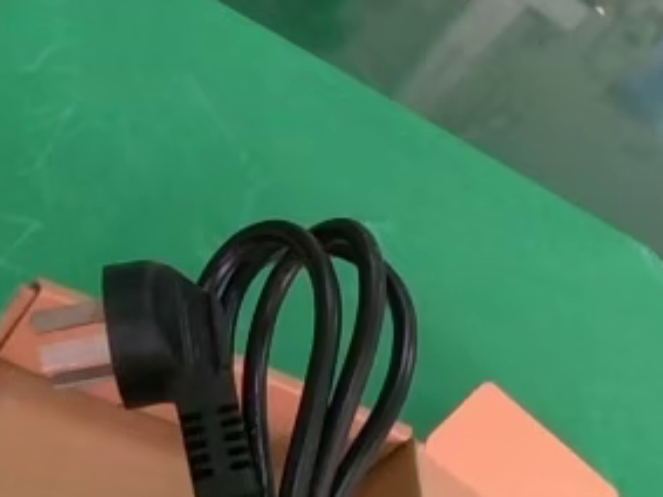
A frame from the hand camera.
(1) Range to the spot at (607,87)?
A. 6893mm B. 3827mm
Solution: B
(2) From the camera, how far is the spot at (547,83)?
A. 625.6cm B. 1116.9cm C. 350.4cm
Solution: C
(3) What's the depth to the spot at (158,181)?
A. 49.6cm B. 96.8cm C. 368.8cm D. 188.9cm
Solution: A
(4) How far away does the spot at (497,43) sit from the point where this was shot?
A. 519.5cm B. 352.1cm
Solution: B
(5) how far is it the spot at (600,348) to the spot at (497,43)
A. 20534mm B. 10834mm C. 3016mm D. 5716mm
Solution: C
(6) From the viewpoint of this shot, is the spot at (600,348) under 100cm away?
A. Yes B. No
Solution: A
